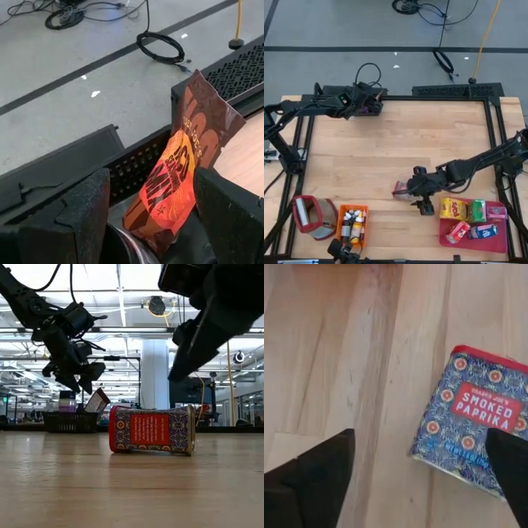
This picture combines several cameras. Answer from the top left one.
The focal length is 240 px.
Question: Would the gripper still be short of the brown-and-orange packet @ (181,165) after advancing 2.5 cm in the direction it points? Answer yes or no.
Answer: yes

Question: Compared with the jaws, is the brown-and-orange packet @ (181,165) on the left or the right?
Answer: right

